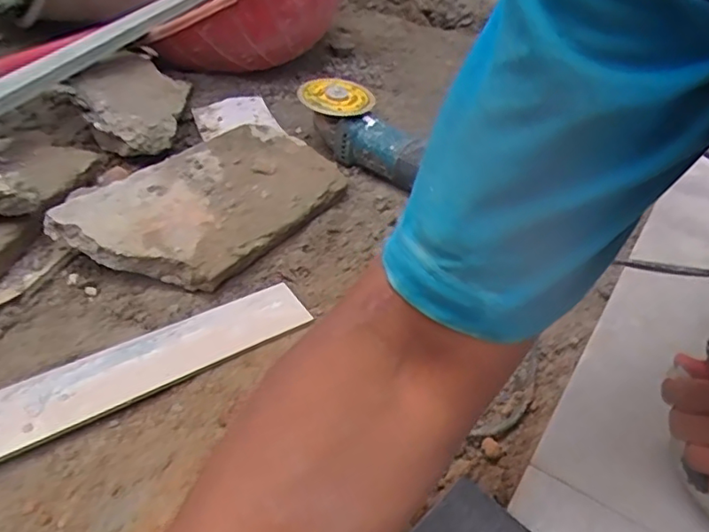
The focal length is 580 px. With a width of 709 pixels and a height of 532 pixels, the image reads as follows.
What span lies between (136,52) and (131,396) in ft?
1.998

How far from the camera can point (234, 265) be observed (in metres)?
0.553

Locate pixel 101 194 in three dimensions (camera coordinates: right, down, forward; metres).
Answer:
(-0.237, -0.067, 0.561)

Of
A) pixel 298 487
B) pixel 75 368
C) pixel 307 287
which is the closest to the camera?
pixel 298 487

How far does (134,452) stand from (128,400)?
42mm

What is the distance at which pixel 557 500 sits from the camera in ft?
1.189

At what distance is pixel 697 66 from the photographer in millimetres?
175

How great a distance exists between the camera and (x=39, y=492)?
1.330 ft

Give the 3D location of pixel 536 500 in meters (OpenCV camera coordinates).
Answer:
(0.116, 0.149, 0.361)

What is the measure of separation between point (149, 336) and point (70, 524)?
15.2 cm

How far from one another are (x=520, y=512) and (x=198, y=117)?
67.9 centimetres

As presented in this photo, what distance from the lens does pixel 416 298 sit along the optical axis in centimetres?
23.0

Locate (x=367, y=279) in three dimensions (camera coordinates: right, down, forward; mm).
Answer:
(6, 6, 251)

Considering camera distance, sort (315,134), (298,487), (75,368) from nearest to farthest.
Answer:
(298,487), (75,368), (315,134)

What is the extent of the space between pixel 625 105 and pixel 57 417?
1.406 feet

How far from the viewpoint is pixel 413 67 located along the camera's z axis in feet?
3.539

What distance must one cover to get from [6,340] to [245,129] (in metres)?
0.340

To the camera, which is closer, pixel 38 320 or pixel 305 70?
pixel 38 320

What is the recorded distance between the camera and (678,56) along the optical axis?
0.173 m

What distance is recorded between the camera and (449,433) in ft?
0.809

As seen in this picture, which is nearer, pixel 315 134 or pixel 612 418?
pixel 612 418

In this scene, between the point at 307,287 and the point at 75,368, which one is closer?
the point at 75,368

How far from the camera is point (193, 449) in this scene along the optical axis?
43.8 cm
